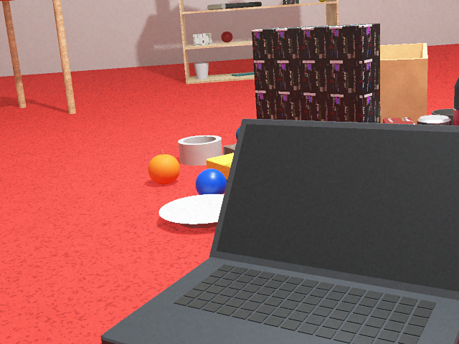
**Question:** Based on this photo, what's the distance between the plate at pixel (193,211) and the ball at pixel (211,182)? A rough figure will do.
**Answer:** about 6cm

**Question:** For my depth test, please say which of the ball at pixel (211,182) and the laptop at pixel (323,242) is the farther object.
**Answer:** the ball

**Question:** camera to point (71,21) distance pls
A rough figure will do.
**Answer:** about 404cm

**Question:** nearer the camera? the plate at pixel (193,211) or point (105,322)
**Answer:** point (105,322)

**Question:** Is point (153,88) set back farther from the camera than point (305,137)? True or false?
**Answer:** true

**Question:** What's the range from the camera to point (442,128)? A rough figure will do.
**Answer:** about 70cm

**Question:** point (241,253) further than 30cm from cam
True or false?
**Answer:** true

